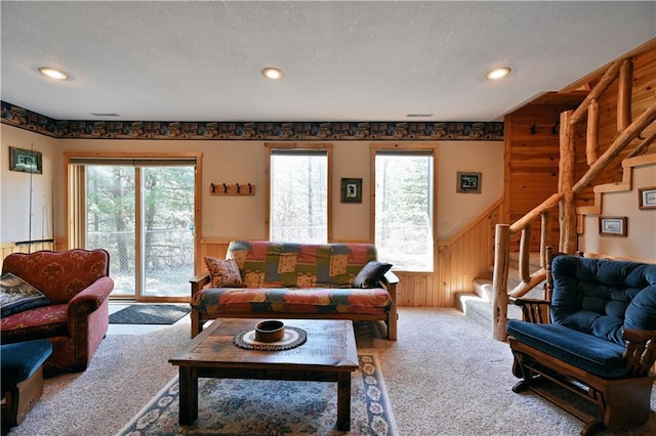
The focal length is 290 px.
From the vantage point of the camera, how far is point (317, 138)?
3.98 metres

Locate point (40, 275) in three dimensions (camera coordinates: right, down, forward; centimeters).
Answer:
(-261, 53, 264)

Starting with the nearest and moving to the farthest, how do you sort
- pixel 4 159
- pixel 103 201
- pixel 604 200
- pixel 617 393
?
pixel 617 393 < pixel 604 200 < pixel 4 159 < pixel 103 201

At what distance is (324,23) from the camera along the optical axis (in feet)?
6.03

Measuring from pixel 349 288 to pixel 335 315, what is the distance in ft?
1.90

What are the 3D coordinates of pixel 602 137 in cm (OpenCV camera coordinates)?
(338, -99, 359)

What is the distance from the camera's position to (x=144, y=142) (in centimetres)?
399

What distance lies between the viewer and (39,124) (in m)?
3.72

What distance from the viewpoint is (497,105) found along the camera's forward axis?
3.30 meters

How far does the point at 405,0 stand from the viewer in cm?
165

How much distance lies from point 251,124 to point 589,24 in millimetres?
3469

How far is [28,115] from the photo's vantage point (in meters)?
3.55

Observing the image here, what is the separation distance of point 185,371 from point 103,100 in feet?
10.3

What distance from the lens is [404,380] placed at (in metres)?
2.21

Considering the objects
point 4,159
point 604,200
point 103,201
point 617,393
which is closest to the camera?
point 617,393

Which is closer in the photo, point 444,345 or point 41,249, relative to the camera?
point 444,345

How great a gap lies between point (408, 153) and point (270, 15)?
2.65m

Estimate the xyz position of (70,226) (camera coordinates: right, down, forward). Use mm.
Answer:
(-3526, 119, 3977)

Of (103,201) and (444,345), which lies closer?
(444,345)

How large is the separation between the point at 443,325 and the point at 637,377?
1703 millimetres

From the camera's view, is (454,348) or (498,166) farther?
(498,166)

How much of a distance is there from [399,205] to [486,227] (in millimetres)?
1216

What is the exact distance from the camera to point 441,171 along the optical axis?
398 centimetres
